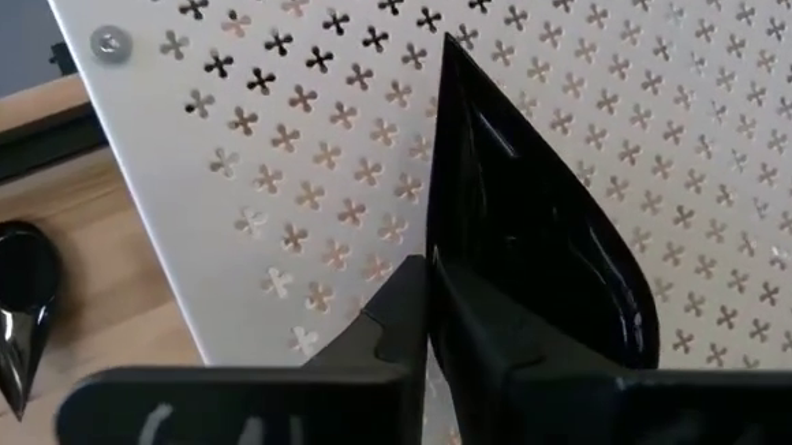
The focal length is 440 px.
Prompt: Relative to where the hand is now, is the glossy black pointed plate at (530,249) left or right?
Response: Confirmed: right.

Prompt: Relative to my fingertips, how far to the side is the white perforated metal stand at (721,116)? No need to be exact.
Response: Probably 8cm to the right.

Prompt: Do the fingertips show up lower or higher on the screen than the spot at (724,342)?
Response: The fingertips are higher in the photo.

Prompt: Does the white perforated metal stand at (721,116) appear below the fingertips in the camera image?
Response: No.

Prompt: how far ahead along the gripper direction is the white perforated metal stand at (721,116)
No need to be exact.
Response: It's 2cm.

